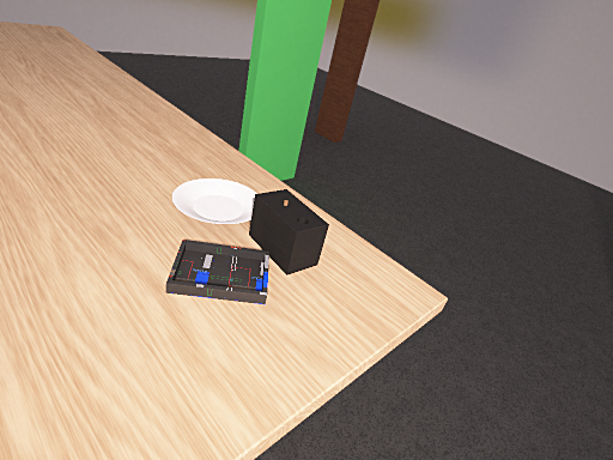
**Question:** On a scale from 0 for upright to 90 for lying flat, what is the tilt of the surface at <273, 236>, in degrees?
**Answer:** 0

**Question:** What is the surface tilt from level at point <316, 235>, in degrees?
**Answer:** 90

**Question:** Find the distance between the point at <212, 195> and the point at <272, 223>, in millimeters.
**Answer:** 184

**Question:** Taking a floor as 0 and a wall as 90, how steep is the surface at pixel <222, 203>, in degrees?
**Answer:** 0

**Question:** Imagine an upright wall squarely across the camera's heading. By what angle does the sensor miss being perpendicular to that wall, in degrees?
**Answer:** 58

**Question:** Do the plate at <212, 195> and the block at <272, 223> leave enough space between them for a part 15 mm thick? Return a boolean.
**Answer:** False

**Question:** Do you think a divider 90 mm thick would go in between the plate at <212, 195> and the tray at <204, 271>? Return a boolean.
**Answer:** False

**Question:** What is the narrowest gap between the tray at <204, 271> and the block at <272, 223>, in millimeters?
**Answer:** 7

